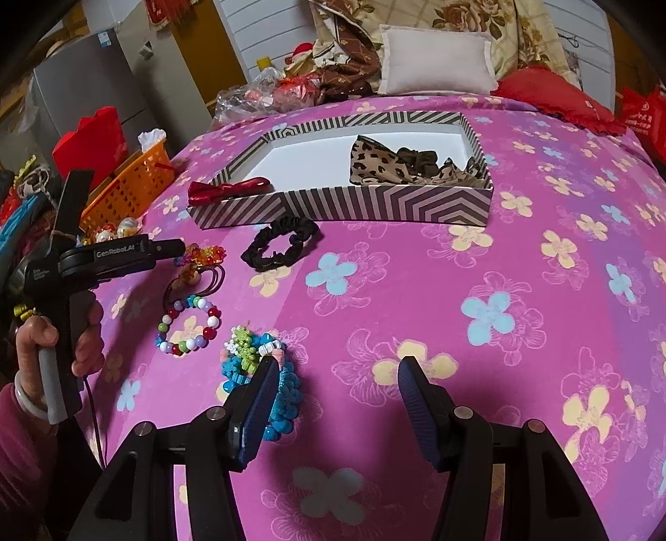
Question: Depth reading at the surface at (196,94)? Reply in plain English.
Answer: In this image, the depth of the surface at (196,94) is roughly 1131 millimetres.

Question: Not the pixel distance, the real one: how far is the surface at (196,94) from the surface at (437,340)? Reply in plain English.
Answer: Between the surface at (196,94) and the surface at (437,340), the distance is 1721 millimetres.

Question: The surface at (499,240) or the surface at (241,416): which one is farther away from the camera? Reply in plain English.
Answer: Looking at the surface at (499,240) and the surface at (241,416), the one further back is the surface at (499,240).

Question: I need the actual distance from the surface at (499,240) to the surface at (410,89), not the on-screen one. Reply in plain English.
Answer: The vector from the surface at (499,240) to the surface at (410,89) has a length of 777 millimetres.

